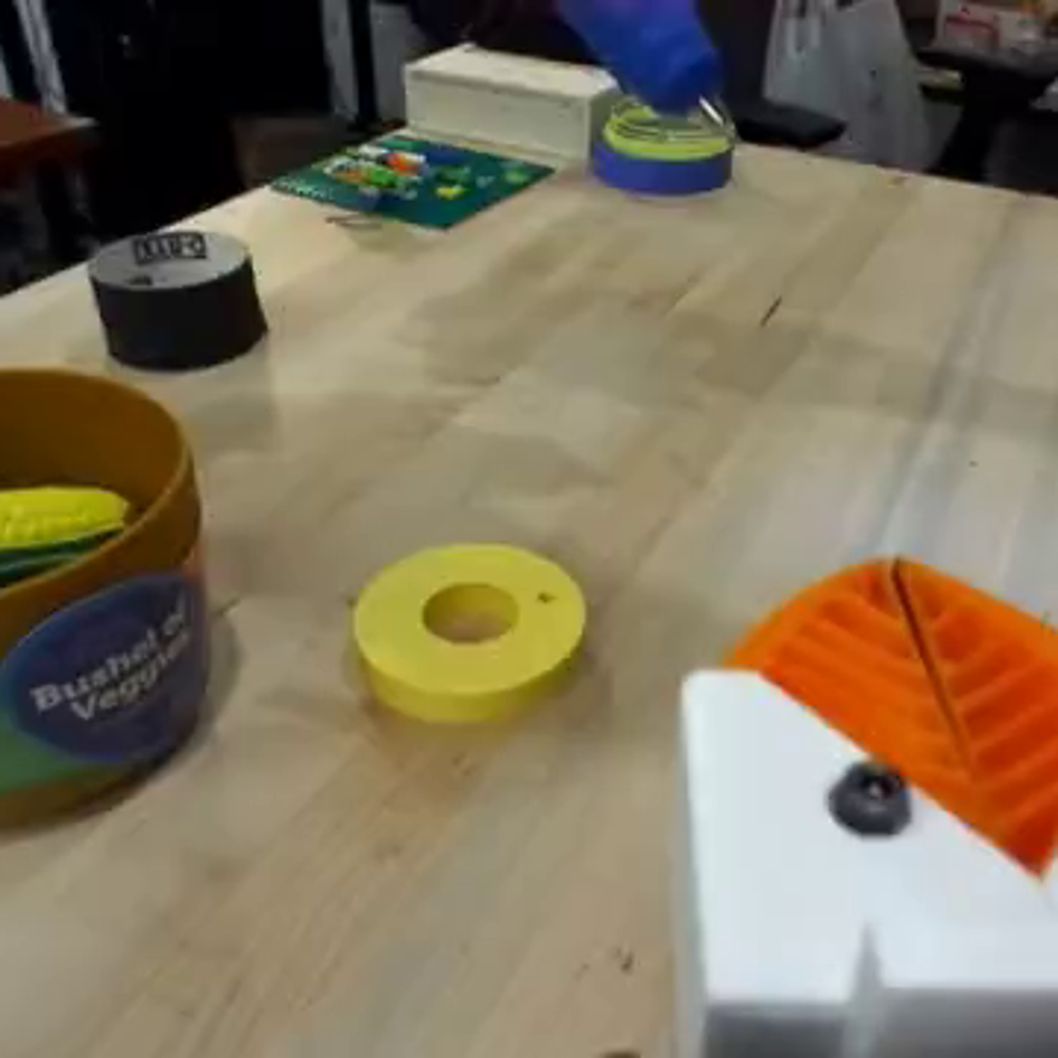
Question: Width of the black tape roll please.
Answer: Around 8.3 cm, I'd say.

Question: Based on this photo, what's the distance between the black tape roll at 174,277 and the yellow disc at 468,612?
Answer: Around 29.1 cm, point to point.

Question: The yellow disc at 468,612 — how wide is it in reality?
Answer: Roughly 8.6 cm.

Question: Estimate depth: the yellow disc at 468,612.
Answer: Approximately 42.9 cm.

